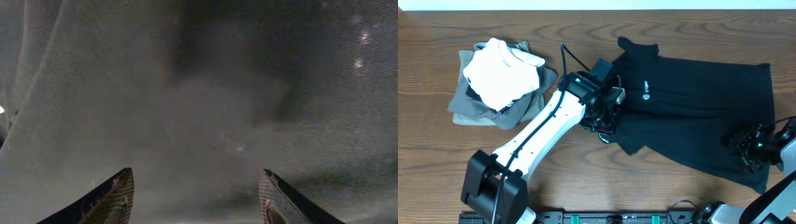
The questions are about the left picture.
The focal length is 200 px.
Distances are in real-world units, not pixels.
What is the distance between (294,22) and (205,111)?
2.59 inches

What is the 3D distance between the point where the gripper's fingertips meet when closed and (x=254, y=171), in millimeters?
53

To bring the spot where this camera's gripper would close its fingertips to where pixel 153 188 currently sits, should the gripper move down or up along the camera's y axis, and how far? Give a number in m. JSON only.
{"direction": "down", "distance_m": 0.039}

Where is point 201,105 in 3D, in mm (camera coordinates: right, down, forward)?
(2, -3, 125)

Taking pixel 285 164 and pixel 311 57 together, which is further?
pixel 285 164

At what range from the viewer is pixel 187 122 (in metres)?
0.136

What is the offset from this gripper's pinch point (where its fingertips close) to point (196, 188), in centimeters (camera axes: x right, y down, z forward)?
(0.0, 2.8, 6.9)

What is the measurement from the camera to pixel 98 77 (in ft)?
0.496

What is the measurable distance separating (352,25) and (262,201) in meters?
0.081

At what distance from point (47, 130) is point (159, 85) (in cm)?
17.5

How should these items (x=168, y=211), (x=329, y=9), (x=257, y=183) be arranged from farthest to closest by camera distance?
(x=168, y=211), (x=257, y=183), (x=329, y=9)

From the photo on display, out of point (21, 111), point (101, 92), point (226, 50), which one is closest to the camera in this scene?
point (226, 50)

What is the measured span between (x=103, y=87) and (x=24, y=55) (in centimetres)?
9.1

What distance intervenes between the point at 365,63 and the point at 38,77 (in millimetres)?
239

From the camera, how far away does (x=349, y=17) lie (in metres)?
0.078

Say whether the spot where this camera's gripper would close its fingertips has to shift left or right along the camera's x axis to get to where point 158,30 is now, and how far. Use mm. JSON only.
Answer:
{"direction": "left", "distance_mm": 22}

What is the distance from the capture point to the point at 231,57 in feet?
0.340

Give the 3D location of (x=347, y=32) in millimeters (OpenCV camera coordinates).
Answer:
(60, -32, 80)

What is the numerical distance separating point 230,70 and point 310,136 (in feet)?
0.178

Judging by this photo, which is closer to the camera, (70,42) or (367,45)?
(367,45)

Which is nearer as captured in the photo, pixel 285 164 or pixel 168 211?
pixel 285 164

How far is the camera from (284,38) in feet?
0.295

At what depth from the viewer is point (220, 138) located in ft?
0.426

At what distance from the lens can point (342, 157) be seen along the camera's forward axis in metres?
0.103

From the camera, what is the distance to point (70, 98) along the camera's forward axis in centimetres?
17.8

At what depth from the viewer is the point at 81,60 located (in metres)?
0.150

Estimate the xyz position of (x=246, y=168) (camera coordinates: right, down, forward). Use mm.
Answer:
(33, 38, 133)
